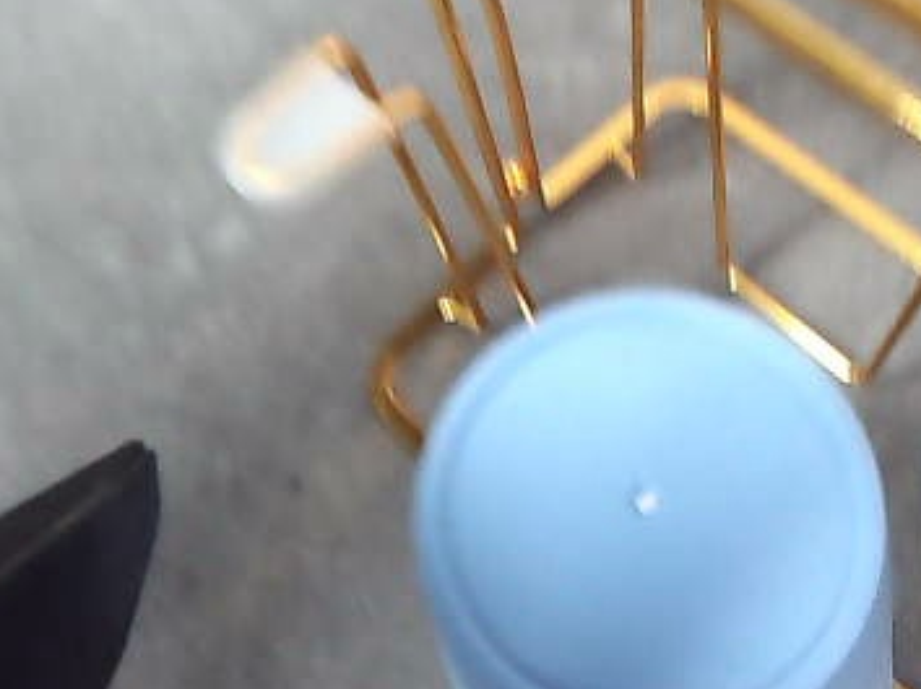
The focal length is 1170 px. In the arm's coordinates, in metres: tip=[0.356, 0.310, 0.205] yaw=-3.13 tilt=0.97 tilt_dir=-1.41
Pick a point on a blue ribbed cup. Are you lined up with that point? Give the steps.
Blue ribbed cup: at (654, 526)
Where the gripper would land, going straight down: (579, 535)
Offset right in the image ≈ 0.009 m
Offset up in the image ≈ 0.001 m
Image right, in the arm's axes = (cos(yaw), sin(yaw)) = (cos(-3.13), sin(-3.13)) = (-1.000, -0.012)
Image up, in the arm's axes = (-sin(yaw), cos(yaw)) = (0.012, -1.000)
Move = offset right × image right + offset up × image up = 0.009 × (-1.000, -0.012) + 0.001 × (0.012, -1.000) = (-0.009, -0.001) m
Goal = tip + move = (0.356, 0.310) + (-0.009, -0.001) = (0.347, 0.309) m
Length of the move = √((-0.009)² + (-0.001)²) = 0.009 m
Lined up (within 0.02 m)? 0.009 < 0.02, so yes
